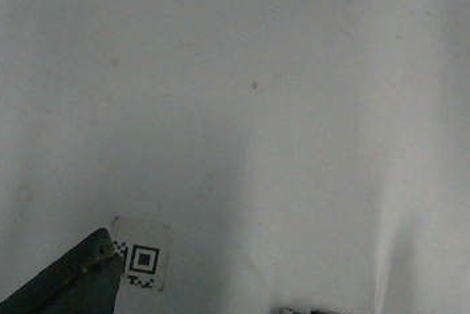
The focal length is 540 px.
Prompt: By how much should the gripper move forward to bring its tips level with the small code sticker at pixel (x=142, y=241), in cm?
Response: Approximately 4.1 cm.

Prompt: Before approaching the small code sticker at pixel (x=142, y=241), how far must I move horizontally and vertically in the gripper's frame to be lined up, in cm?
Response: 5.2 cm left, 3.7 cm down.

